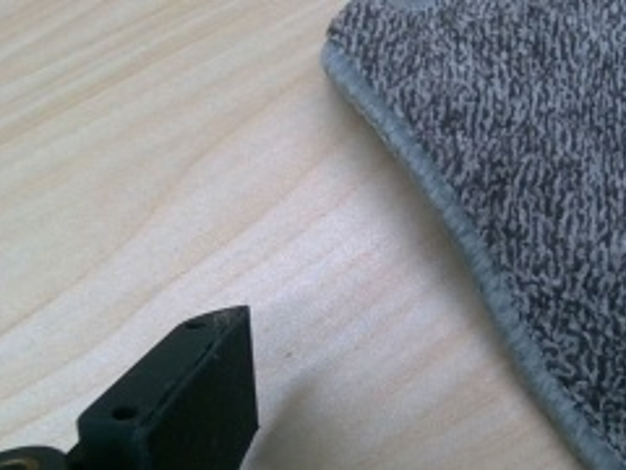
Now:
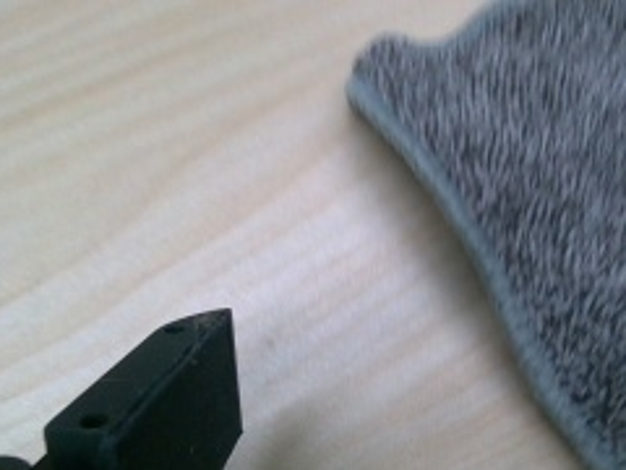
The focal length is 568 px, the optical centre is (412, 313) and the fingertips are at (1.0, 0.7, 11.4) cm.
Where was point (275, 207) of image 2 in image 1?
[287, 206]
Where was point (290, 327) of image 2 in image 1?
[308, 338]
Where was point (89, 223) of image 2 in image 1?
[98, 233]
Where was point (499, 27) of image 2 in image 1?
out of view
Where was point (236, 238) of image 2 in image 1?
[248, 242]
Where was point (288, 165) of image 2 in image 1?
[299, 159]
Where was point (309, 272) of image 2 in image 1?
[325, 275]
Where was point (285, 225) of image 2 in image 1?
[299, 225]
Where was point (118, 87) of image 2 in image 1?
[121, 85]
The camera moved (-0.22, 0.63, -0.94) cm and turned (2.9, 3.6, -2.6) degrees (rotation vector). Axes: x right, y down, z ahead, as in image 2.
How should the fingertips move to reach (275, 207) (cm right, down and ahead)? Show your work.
Same point in image 1: (287, 206)
Lens distortion: small
Without the rotation = (287, 206) rotated by (-2.9, -3.6, 2.6) degrees = (255, 228)
Parallax in y = 228 - 207 = 21 px
Pixels from centre = 228 - 313 = -85 px
Depth = (focal length × move down - pixels from centre × move ahead) / parallax = (568 × 0.63 - (-85) × (-0.94)) / 21 = (357.84 - 79.9) / 21 = 277.94 / 21 = 13.2 cm
Right of the camera = (x - centre x) × depth / focal length = (275 - 412) × 13.2 / 568 = -3.2 cm
Down from the camera = (y - centre y) × depth / focal length = (207 - 313) × 13.2 / 568 = -2.5 cm
From the fingertips = (right, down, depth) - fingertips = (-3.2, -2.5, 13.2) - (1.0, 0.7, 11.4) = (-4.2, -3.2, 1.8) cm
Between the fingers? no
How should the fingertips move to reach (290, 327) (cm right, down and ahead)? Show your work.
Same point in image 1: (308, 338)
Lens distortion: small
Without the rotation = (308, 338) rotated by (-2.9, -3.6, 2.6) degrees = (269, 362)
Parallax in y = 362 - 327 = 35 px
Pixels from centre = 362 - 313 = 49 px
Depth = (focal length × move down - pixels from centre × move ahead) / parallax = (568 × 0.63 - 49 × (-0.94)) / 35 = (357.84 - (-46.06)) / 35 = 403.9 / 35 = 11.5 cm
Right of the camera = (x - centre x) × depth / focal length = (290 - 412) × 11.5 / 568 = -2.5 cm
Down from the camera = (y - centre y) × depth / focal length = (327 - 313) × 11.5 / 568 = 0.3 cm
From the fingertips = (right, down, depth) - fingertips = (-2.5, 0.3, 11.5) - (1.0, 0.7, 11.4) = (-3.5, -0.4, 0.1) cm
Between the fingers? maybe
